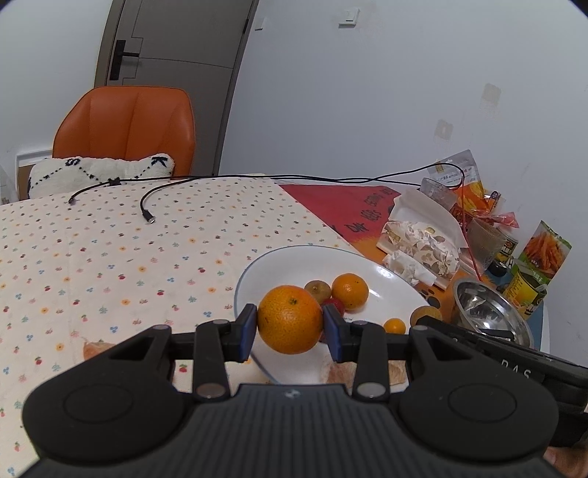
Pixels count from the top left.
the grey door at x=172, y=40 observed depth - 111cm
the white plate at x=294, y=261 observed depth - 29cm
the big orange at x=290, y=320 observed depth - 14cm
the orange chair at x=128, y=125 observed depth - 68cm
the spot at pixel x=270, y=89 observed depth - 126cm
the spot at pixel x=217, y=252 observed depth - 32cm
